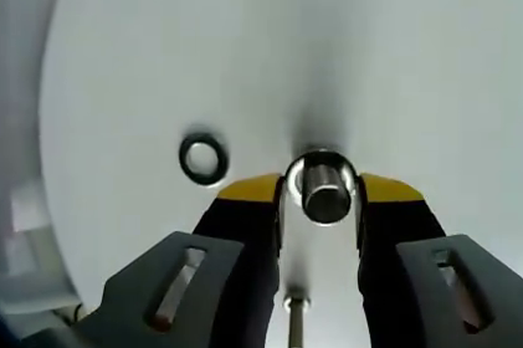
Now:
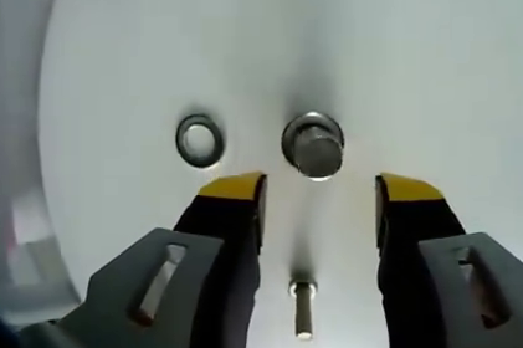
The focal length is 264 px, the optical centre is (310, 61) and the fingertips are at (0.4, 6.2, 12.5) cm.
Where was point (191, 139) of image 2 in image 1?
[194, 156]
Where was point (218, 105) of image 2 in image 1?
[221, 123]
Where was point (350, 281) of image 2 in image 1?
[341, 297]
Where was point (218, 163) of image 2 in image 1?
[221, 181]
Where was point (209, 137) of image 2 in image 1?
[212, 155]
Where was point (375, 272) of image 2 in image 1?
[356, 274]
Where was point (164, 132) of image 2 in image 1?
[167, 147]
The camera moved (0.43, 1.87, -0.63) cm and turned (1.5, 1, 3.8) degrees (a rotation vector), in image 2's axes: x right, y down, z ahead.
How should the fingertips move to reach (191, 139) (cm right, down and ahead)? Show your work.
In image 1: (194, 156)
Lens distortion: too large to triangulate
Estimated depth ≈ 15.3 cm
Right of the camera ≈ -7.6 cm
Down from the camera ≈ 5.0 cm
From the fingertips = (right, down, depth) - fingertips = (-7.6, 5.0, 15.3) - (0.4, 6.2, 12.5) = (-8.0, -1.2, 2.8) cm
Between the fingers? no
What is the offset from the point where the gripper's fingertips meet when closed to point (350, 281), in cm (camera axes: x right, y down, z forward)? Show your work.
In image 1: (341, 297)
Lens distortion: too large to triangulate
Estimated depth ≈ 13.4 cm
Right of the camera ≈ 2.8 cm
Down from the camera ≈ 15.2 cm
From the fingertips = (right, down, depth) - fingertips = (2.8, 15.2, 13.4) - (0.4, 6.2, 12.5) = (2.4, 9.0, 0.9) cm
Between the fingers? no
